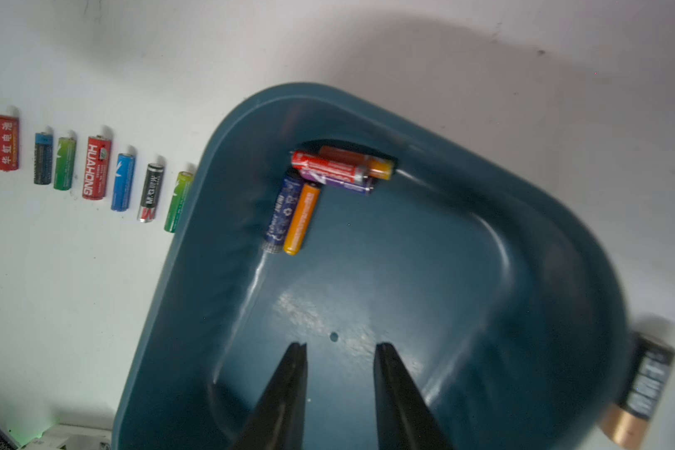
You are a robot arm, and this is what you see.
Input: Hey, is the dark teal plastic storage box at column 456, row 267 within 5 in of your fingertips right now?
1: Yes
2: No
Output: 1: Yes
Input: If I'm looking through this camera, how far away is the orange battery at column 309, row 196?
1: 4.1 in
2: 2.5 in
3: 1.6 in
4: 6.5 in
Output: 4: 6.5 in
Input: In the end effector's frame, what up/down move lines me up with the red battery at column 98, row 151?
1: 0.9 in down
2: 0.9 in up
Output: 2: 0.9 in up
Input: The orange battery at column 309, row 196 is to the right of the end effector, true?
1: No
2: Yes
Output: 1: No
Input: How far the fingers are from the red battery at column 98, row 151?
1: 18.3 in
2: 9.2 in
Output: 2: 9.2 in
